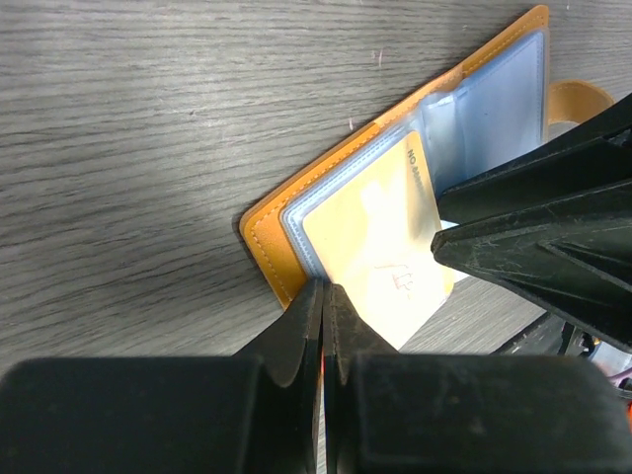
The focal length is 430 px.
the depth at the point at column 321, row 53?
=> 4.8 inches
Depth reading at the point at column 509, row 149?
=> 7.5 inches
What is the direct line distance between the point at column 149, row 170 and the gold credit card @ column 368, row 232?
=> 3.0 inches
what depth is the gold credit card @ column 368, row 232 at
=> 6.0 inches
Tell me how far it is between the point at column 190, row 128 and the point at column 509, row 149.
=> 5.7 inches
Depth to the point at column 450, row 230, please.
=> 6.1 inches
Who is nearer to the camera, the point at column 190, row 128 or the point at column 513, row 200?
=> The point at column 190, row 128
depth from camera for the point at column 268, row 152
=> 4.9 inches
